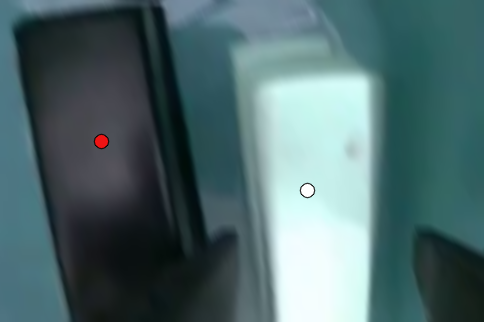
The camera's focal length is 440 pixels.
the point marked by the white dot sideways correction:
left 0.4 cm
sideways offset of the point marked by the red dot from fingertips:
left 5.5 cm
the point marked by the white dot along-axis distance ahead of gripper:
1.1 cm
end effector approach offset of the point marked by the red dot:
0.8 cm
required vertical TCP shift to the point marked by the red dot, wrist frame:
up 2.4 cm
